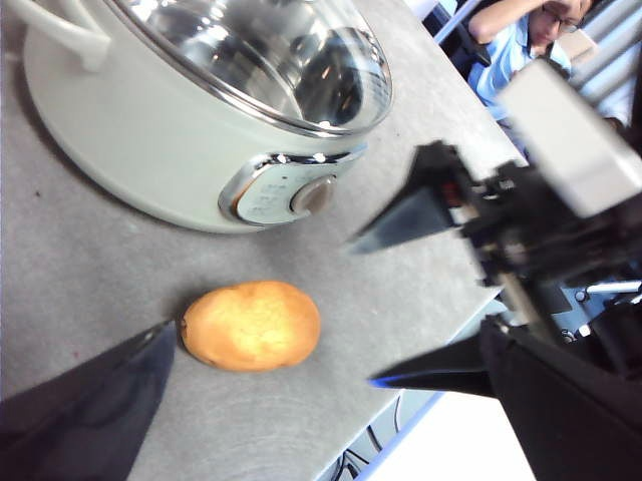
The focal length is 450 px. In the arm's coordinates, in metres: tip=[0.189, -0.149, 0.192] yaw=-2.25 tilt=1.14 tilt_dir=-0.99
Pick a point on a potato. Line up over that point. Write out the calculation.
Potato: pixel (252, 325)
Going straight down, the gripper lands at: (142, 471)
Error right in the image ≈ 0.035 m
Error up in the image ≈ 0.078 m
Image right, in the arm's axes = (cos(yaw), sin(yaw)) = (cos(-2.25), sin(-2.25)) = (-0.628, -0.778)
Image up, in the arm's axes = (-sin(yaw), cos(yaw)) = (0.778, -0.628)
Move = error right × image right + error up × image up = 0.035 × (-0.628, -0.778) + 0.078 × (0.778, -0.628) = (0.039, -0.076) m
Goal = tip + move = (0.189, -0.149) + (0.039, -0.076) = (0.228, -0.225) m
Length of the move = √(0.039² + (-0.076)²) = 0.085 m
Lined up to begin with (within 0.02 m)? 0.085 ≥ 0.02, so no
